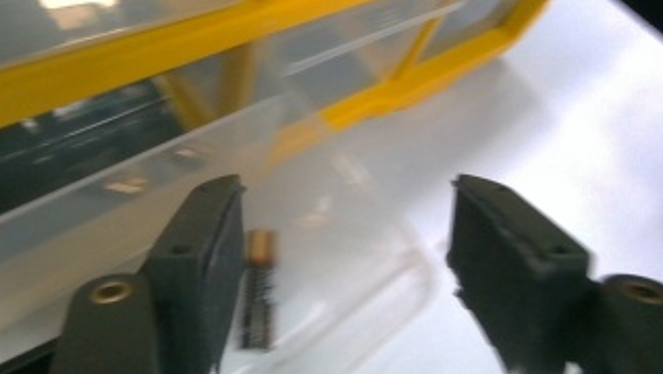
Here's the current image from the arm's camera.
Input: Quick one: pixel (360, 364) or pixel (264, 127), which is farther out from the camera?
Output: Pixel (360, 364) is further.
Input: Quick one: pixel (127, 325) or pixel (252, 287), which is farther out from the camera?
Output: Pixel (252, 287) is further.
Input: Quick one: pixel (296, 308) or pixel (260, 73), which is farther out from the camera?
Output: Pixel (296, 308) is further.
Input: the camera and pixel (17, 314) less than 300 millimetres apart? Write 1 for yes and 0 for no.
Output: 1
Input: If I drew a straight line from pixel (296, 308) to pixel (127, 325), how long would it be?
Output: Estimated: 163 millimetres.
